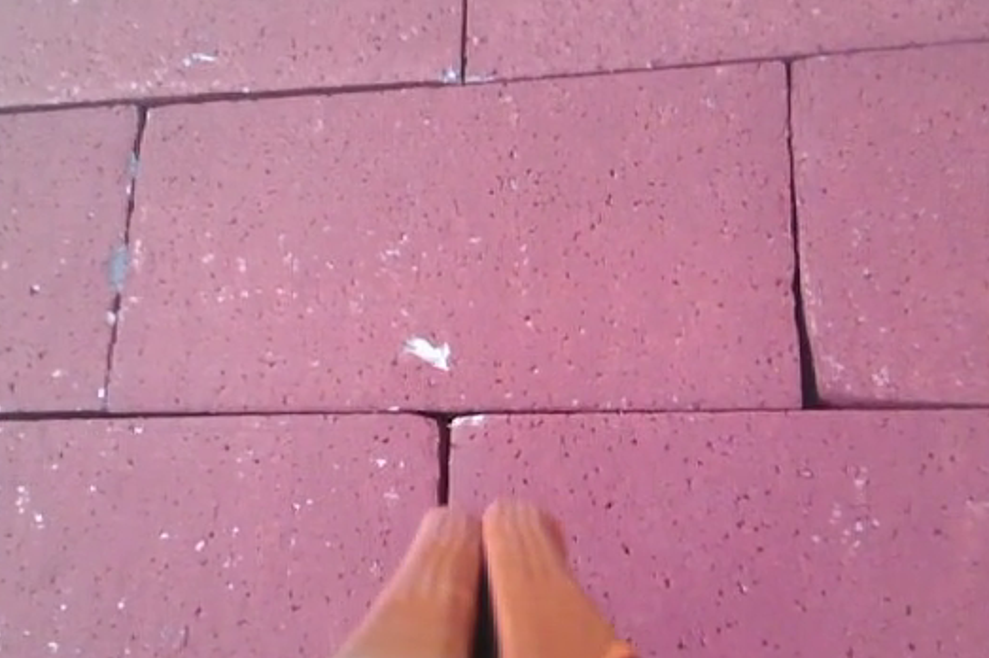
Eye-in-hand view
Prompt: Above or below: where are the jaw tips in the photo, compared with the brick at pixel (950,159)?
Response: below

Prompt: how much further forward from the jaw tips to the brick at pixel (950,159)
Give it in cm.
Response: 19.1 centimeters

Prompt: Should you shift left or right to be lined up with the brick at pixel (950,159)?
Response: right

